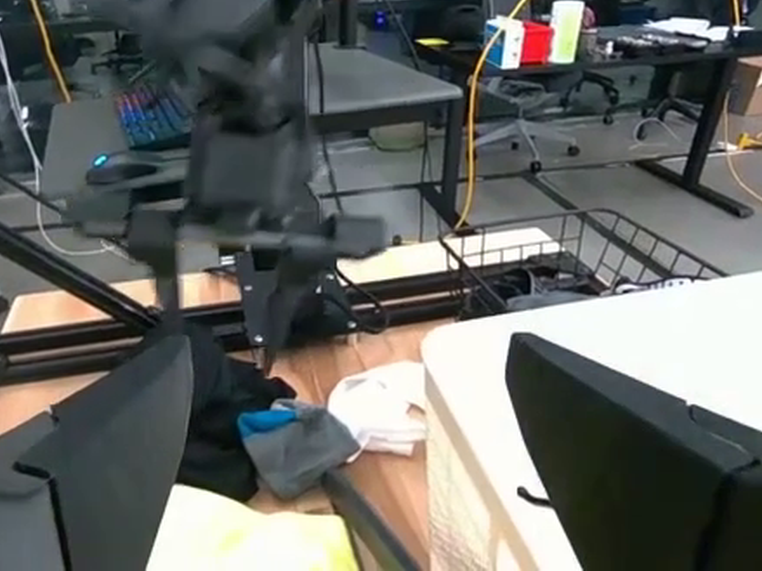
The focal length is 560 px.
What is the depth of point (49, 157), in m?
1.069
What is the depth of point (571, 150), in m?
3.370
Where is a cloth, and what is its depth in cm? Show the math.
Position in the image: (297, 439)
Endpoints: (256, 464), (331, 414)
Apparent span = √((331 - 256)² + (464 - 414)²) = 90 px
Real span ≈ 7.6 cm
Depth = focal length × real span / apparent span = 560 × 7.6 / 90 = 47.3 cm
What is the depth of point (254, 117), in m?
0.283
